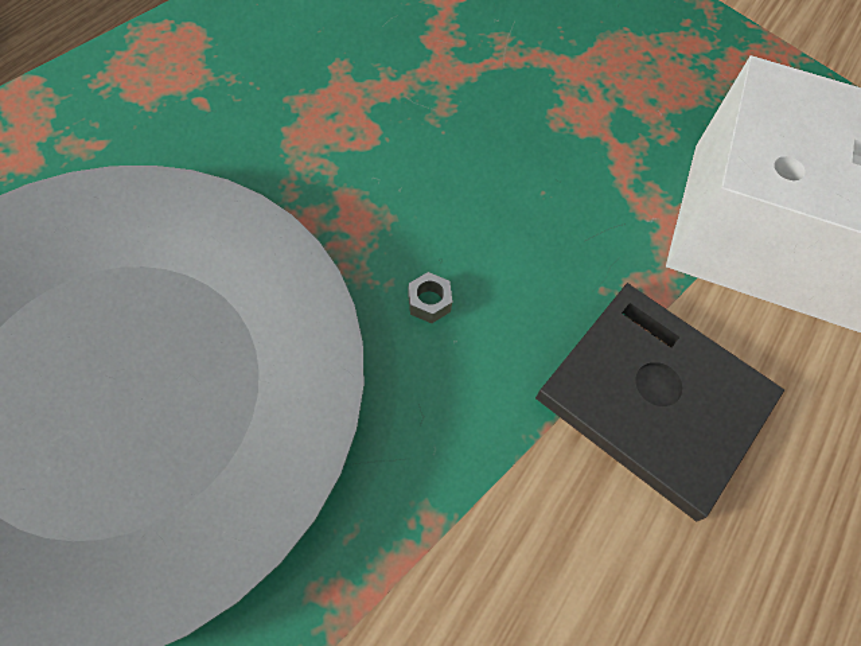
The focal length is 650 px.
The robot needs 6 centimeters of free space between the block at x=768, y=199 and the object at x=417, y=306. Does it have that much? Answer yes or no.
Yes
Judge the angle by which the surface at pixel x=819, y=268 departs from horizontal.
About 90 deg
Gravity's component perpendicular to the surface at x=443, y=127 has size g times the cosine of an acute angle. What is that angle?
About 0 deg
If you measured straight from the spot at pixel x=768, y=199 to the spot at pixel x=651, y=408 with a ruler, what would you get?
About 10 centimeters
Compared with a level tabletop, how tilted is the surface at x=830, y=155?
About 0 deg
